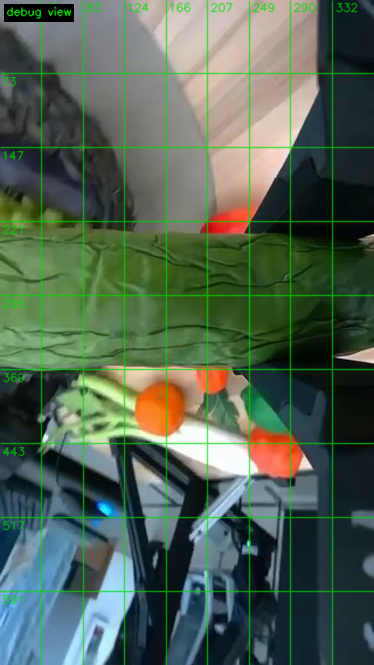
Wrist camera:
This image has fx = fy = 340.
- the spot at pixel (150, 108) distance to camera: 252 mm
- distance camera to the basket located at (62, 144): 184 mm
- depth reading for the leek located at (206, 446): 503 mm
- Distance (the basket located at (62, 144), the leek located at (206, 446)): 428 mm
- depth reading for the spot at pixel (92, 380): 501 mm
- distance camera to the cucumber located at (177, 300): 71 mm
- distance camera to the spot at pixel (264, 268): 76 mm
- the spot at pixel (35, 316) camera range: 66 mm
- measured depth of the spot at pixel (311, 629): 1873 mm
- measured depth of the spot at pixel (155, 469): 657 mm
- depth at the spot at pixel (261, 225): 84 mm
